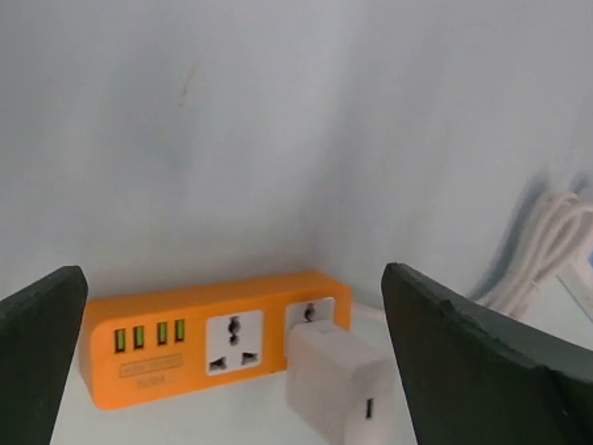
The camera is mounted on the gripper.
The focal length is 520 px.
Would the power strip at <161, 344> make it through a 120 millimetres-wide passage?
[A] No
[B] Yes
B
Please report the distance between the lens and the power strip at <161, 344>.
[A] 143 millimetres
[B] 261 millimetres
B
how far away is the plug at <340, 383> from the camera in this shot
[A] 499 millimetres
[B] 259 millimetres
[C] 962 millimetres
B
